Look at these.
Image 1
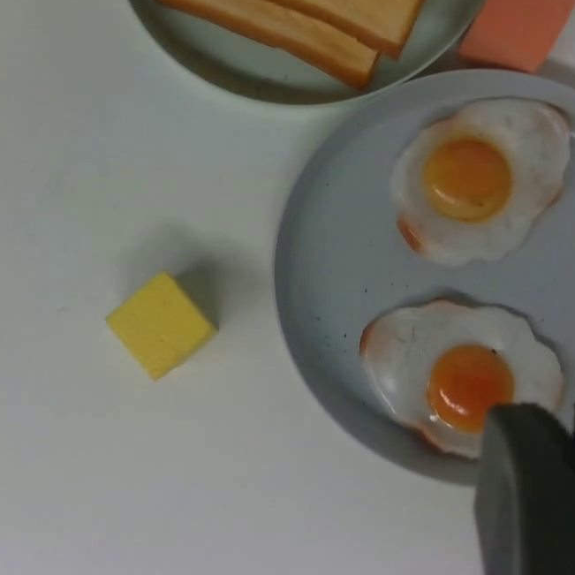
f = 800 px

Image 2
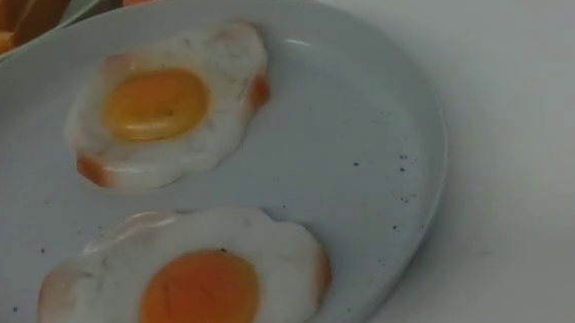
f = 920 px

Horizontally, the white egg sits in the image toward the left.
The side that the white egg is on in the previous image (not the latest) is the right.
